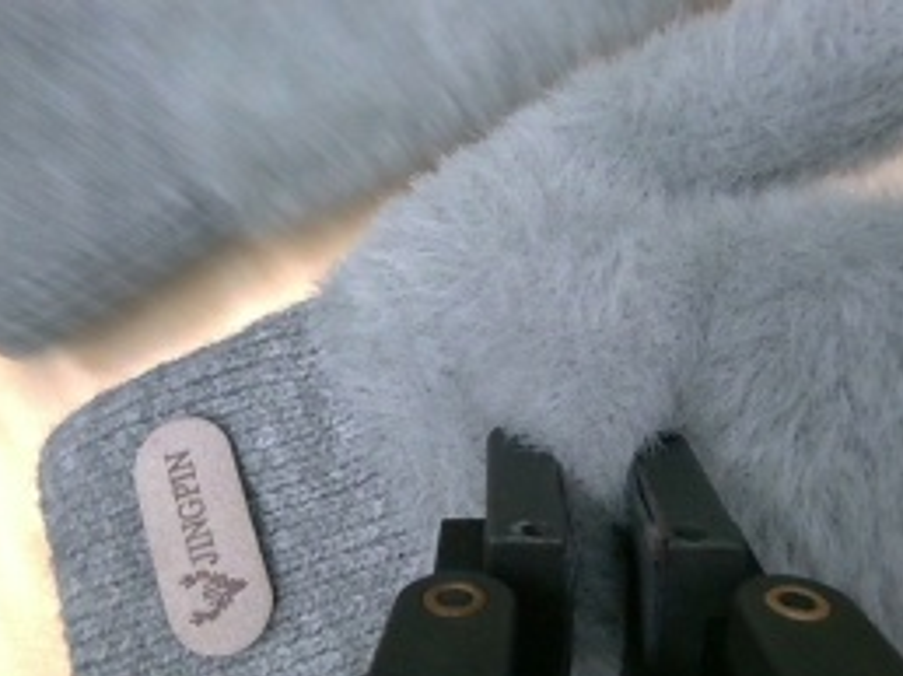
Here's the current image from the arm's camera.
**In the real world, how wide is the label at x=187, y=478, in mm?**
14 mm

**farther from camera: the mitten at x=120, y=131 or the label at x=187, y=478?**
the mitten

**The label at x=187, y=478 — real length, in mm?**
32 mm

